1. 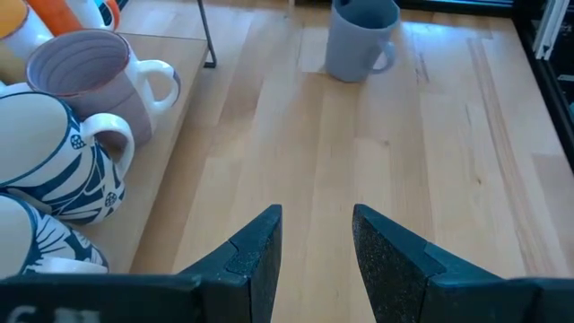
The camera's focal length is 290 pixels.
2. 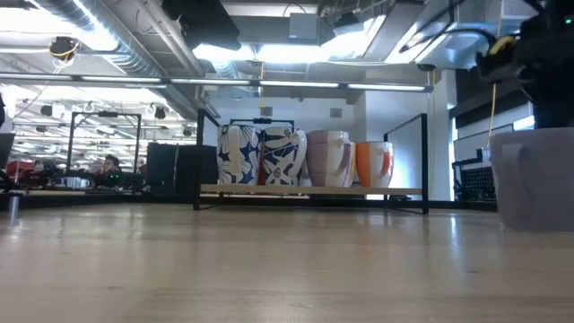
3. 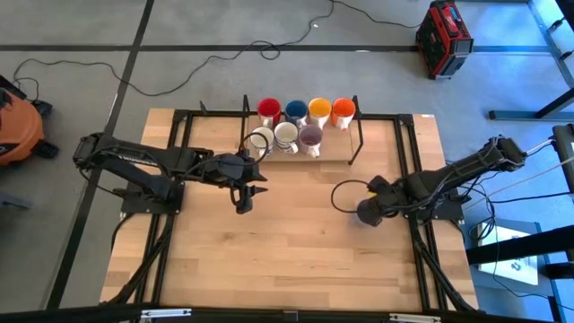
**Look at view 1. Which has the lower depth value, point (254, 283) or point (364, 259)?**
point (254, 283)

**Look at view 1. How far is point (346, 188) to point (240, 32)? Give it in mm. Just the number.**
336

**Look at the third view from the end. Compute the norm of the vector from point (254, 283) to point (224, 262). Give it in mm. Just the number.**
8

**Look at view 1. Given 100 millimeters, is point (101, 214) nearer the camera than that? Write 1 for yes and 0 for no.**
0

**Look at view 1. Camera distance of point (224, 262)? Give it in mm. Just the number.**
63

